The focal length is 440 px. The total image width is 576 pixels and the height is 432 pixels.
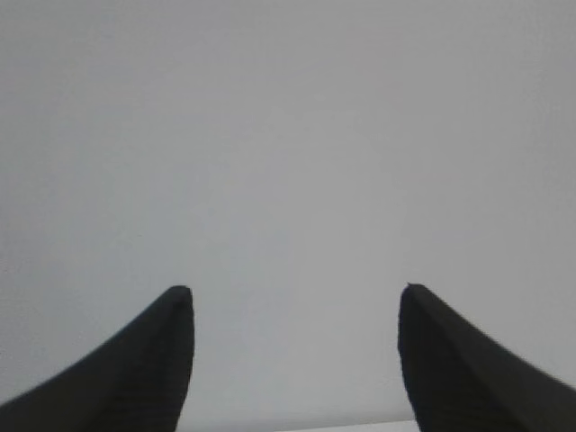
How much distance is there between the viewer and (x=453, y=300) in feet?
1.843

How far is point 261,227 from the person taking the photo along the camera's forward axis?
533 mm

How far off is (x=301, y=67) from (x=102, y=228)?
299mm

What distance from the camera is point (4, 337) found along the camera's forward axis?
21.54 inches

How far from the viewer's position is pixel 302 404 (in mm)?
588

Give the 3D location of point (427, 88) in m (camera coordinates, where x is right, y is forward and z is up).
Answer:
(0.160, 0.507, 0.128)

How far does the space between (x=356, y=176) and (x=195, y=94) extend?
208mm

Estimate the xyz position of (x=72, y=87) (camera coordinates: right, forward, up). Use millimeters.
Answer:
(-237, 492, 125)

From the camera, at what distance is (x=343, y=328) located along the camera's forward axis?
1.862 feet

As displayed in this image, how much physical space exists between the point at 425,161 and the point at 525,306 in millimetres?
231

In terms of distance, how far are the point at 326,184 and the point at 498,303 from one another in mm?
269

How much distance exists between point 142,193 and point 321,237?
21.8cm

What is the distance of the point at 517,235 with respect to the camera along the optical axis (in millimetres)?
546

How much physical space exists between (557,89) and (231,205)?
39.9cm

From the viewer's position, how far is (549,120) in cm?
51.8

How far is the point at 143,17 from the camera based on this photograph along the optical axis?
48.1cm

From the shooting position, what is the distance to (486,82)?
0.508 meters

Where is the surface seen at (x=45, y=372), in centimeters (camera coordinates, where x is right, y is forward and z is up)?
(-30.2, 55.7, -21.3)
